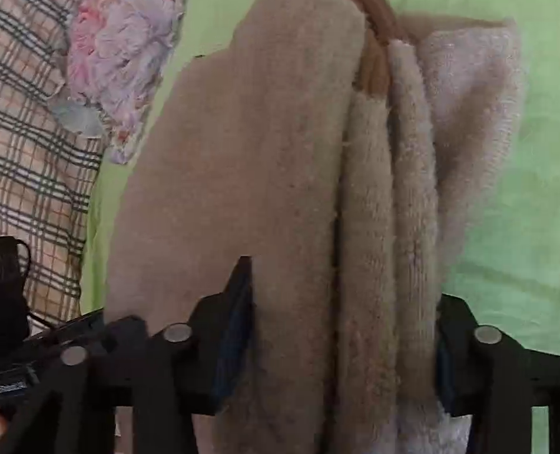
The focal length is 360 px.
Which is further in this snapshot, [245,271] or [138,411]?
[245,271]

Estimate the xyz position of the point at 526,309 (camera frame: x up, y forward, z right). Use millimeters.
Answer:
(-31, 100, 80)

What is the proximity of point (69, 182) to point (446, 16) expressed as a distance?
0.614 metres

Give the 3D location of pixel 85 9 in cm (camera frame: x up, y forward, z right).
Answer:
(33.3, 45.7, -33.3)

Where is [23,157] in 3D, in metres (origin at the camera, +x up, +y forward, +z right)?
(0.093, 0.486, -0.428)

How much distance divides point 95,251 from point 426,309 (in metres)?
0.544

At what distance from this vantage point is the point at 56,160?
1.754 ft

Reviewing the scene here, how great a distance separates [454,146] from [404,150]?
0.091 feet

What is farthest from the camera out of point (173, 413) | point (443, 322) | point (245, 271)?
point (245, 271)

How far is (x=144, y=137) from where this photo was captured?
0.463 meters

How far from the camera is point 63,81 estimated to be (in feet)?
1.694

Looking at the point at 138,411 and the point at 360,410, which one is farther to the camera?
the point at 360,410

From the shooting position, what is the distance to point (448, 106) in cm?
11.5

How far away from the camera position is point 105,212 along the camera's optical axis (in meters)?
0.519

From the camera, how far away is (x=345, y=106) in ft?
0.344

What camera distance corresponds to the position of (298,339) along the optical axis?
0.314ft

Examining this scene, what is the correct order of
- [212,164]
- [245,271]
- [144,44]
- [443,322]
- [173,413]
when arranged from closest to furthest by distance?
1. [173,413]
2. [443,322]
3. [245,271]
4. [212,164]
5. [144,44]

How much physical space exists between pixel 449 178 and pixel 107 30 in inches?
21.45

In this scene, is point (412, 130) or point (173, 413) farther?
point (412, 130)

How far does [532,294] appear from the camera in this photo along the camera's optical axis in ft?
0.327

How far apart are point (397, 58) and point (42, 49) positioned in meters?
0.627

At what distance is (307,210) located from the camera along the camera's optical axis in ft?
0.333

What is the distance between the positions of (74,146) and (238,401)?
610mm
